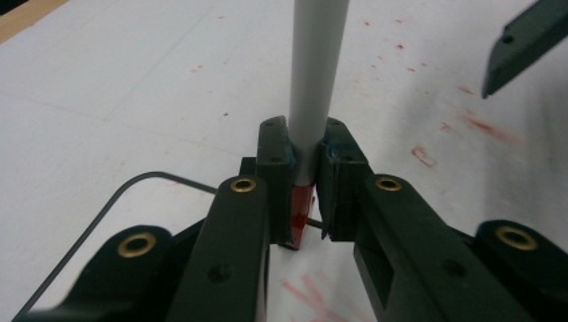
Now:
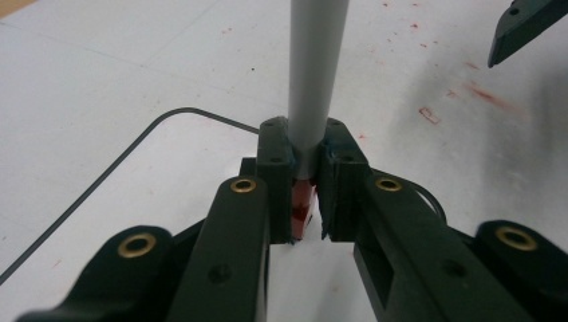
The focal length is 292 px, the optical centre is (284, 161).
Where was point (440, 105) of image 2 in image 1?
[434, 142]
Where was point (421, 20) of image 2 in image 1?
[406, 39]
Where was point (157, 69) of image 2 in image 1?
[121, 122]
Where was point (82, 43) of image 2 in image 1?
[39, 97]
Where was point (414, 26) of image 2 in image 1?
[399, 46]
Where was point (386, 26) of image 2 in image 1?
[369, 49]
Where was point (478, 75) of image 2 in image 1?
[474, 102]
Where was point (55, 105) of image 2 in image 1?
[6, 177]
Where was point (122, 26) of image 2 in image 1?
[83, 72]
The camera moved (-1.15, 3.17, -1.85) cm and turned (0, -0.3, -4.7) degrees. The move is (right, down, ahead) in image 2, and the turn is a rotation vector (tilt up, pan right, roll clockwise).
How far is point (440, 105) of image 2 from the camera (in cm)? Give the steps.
Same point in image 1: (434, 142)
Lens distortion: small
Corrected for the turn = (434, 142) rotated by (0, 0.3, 4.7) degrees = (437, 154)
Disparity in y = 154 − 105 = 49 px
Pixels from centre = 154 − 161 = -7 px
Depth = (focal length × move down − pixels from centre × move ahead) / disparity = (292 × 3.17 − (-7) × (-1.85)) / 49 = (925.64 − 12.95) / 49 = 912.69 / 49 = 18.6 cm
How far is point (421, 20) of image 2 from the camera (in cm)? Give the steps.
Same point in image 1: (406, 39)
Lens distortion: small
Corrected for the turn = (406, 39) rotated by (0, 0.3, 4.7) degrees = (417, 49)
Disparity in y = 49 − 20 = 29 px
Pixels from centre = 49 − 161 = -112 px
Depth = (focal length × move down − pixels from centre × move ahead) / disparity = (292 × 3.17 − (-112) × (-1.85)) / 29 = (925.64 − 207.2) / 29 = 718.44 / 29 = 24.8 cm
